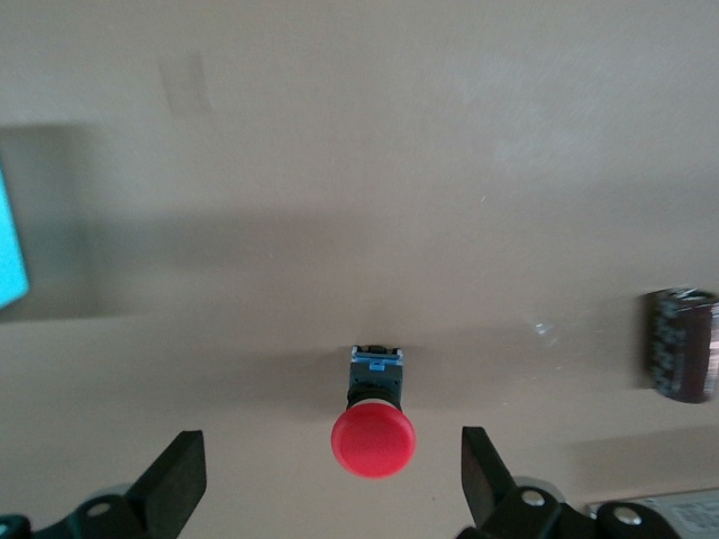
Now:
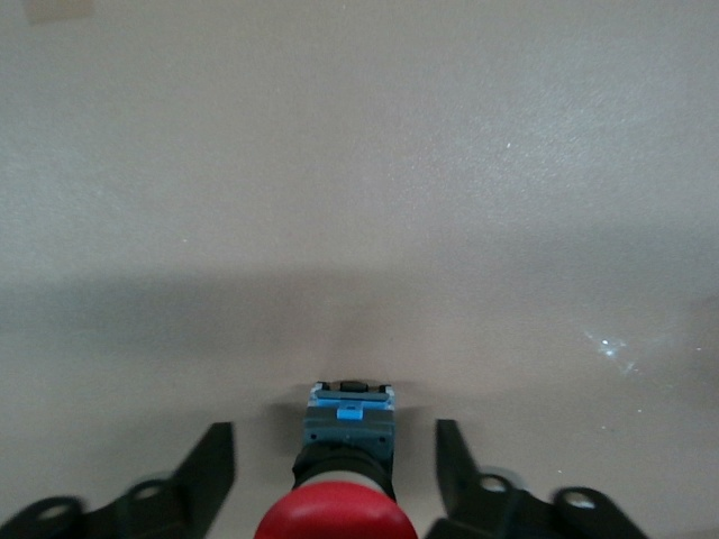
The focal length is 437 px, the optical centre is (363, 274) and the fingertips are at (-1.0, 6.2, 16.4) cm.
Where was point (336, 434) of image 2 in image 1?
[369, 379]
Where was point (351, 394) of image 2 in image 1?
[375, 354]
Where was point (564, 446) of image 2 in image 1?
[508, 388]
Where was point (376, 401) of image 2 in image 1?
[391, 359]
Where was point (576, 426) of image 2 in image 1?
[517, 376]
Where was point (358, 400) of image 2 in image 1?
[381, 358]
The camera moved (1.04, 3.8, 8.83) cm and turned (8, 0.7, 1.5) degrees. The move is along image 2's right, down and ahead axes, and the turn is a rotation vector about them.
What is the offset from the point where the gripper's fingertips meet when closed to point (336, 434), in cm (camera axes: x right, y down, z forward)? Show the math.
Same point in image 1: (369, 379)
Lens distortion: small
Corrected for the turn = (369, 379) rotated by (-8, -0.7, -1.5) degrees = (367, 446)
Shift in x = 367 - 336 = 31 px
Pixels from centre = 367 - 363 = 4 px
Depth = (focal length * move right - pixels from centre * move ahead) / shift = (437 * 1.04 - 4 * 8.83) / 31 = (454.48 - 35.32) / 31 = 419.16 / 31 = 13.5 cm
Right of the camera = (x - centre x) * depth / focal length = (336 - 363) * 13.5 / 437 = -0.8 cm
Down from the camera = (y - centre y) * depth / focal length = (434 - 274) * 13.5 / 437 = 4.9 cm
From the fingertips = (right, down, depth) - fingertips = (-0.8, 4.9, 13.5) - (-1.0, 6.2, 16.4) = (0.2, -1.3, -2.9) cm
Between the fingers? maybe
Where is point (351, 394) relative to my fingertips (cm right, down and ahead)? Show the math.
Same point in image 1: (375, 354)
Lens distortion: small
Corrected for the turn = (375, 354) rotated by (-8, -0.7, -1.5) degrees = (373, 419)
Shift in y = 419 - 394 = 25 px
Pixels from centre = 419 - 274 = 145 px
Depth = (focal length * move down - pixels from centre * move ahead) / shift = (437 * 3.8 - 145 * 8.83) / 25 = (1660.6 - 1280.35) / 25 = 380.25 / 25 = 15.2 cm
Right of the camera = (x - centre x) * depth / focal length = (351 - 363) * 15.2 / 437 = -0.4 cm
Down from the camera = (y - centre y) * depth / focal length = (394 - 274) * 15.2 / 437 = 4.2 cm
From the fingertips = (right, down, depth) - fingertips = (-0.4, 4.2, 15.2) - (-1.0, 6.2, 16.4) = (0.6, -2.0, -1.2) cm
Between the fingers? no
